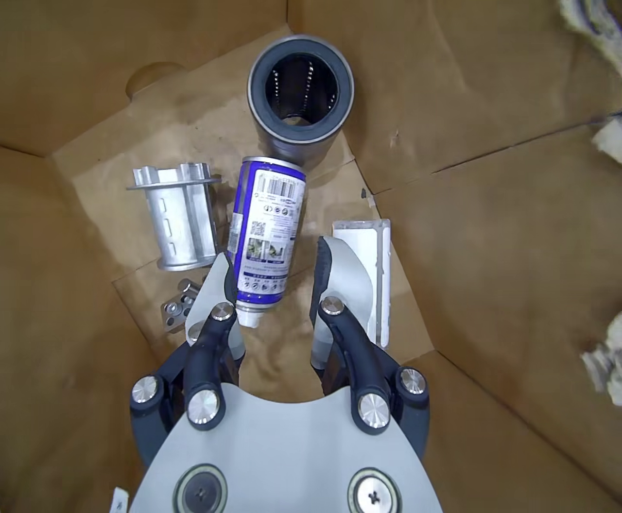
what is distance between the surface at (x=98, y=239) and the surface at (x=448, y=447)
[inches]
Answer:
11
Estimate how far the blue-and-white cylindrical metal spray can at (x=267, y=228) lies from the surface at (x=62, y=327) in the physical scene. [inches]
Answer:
5
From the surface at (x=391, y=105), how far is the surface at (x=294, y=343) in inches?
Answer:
7
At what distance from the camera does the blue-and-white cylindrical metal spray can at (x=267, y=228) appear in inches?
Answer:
6
